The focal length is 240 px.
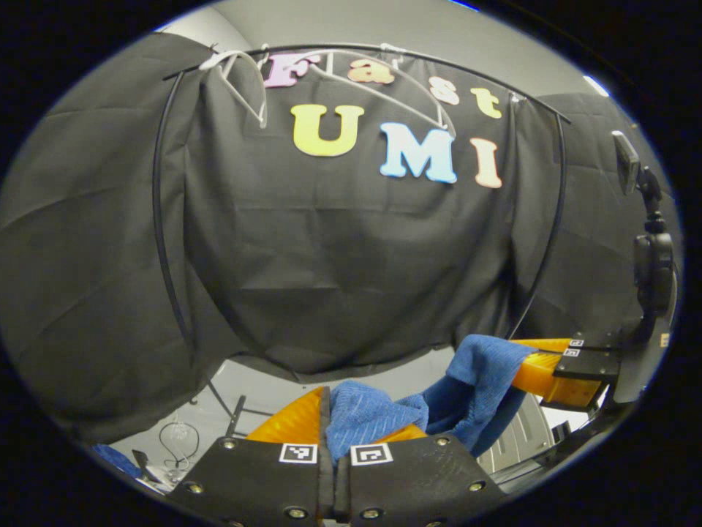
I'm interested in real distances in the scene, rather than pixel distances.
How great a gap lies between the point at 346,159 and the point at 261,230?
478 mm

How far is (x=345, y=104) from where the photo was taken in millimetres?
800

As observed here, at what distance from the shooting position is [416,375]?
1.030 metres

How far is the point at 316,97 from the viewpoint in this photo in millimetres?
794

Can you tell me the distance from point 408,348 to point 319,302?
0.523 m

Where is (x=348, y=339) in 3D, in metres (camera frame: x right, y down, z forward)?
(-0.008, 0.390, 1.009)

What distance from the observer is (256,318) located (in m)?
0.971

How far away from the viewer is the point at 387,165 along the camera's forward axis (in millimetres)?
882

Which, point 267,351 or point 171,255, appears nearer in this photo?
point 171,255

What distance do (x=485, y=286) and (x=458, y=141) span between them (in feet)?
2.442

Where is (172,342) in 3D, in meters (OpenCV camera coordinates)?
(-0.802, 0.409, 0.769)

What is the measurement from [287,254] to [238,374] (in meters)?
0.742

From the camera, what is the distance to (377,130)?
824mm

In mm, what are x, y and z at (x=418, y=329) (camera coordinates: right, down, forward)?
(331, 360, 1057)

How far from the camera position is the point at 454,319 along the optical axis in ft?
3.447

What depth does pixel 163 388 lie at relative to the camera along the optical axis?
0.651m

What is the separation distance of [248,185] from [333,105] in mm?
559

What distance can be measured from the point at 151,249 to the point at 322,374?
102.4 cm

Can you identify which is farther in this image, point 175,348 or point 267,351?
point 267,351

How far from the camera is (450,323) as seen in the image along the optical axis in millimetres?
1060
